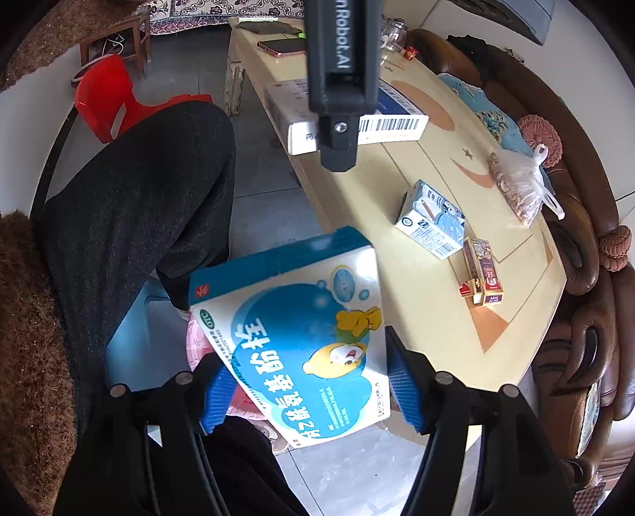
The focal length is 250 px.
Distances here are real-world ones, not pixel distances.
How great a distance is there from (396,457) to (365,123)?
0.91 metres

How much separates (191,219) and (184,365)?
1.503 ft

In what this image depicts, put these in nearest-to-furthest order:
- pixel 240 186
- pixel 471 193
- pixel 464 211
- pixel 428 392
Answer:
pixel 428 392, pixel 464 211, pixel 471 193, pixel 240 186

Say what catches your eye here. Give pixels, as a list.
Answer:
- red plastic chair (106, 99)
- pink bin (198, 350)

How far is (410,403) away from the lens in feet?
0.23

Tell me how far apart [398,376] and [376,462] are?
79.3cm

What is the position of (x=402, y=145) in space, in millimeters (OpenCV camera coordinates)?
(148, -197, 377)

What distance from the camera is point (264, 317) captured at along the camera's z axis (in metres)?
0.08

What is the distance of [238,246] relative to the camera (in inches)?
28.25

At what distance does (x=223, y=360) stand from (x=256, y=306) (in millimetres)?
27

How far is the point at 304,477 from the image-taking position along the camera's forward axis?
50.0 centimetres

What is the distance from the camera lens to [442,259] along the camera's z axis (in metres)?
0.30

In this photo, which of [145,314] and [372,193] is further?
[145,314]

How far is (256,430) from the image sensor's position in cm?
41.4

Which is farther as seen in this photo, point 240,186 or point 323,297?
point 240,186

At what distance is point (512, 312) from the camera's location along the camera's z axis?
12.71 inches

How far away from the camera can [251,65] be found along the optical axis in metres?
0.42

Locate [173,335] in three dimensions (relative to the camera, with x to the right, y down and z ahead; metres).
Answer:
(-0.390, 0.207, 0.556)
